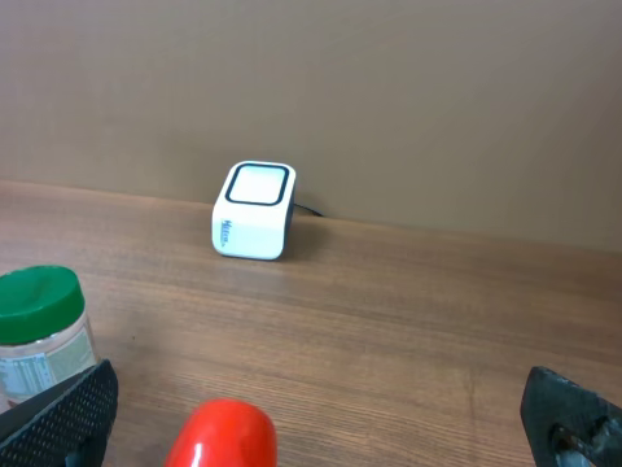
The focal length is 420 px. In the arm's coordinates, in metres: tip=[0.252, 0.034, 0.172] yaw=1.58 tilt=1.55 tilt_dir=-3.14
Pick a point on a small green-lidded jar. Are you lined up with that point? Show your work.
Small green-lidded jar: pixel (29, 304)
Spot straight below the gripper: below the picture
Gap right in the picture ≈ -0.187 m
Gap up in the picture ≈ 0.157 m
Picture right, in the arm's axes = (cos(yaw), sin(yaw)) = (cos(1.58), sin(1.58)) = (-0.009, 1.000)
Picture up, in the arm's axes = (-sin(yaw), cos(yaw)) = (-1.000, -0.009)
Move = gap right × picture right + gap up × picture up = -0.187 × (-0.009, 1.000) + 0.157 × (-1.000, -0.009) = (-0.155, -0.188) m
New position = tip + move = (0.252, 0.034) + (-0.155, -0.188) = (0.097, -0.154) m
Distance to move = √((-0.155)² + (-0.188)²) = 0.244 m
Lined up (within 0.02 m)? 0.244 ≥ 0.02, so no
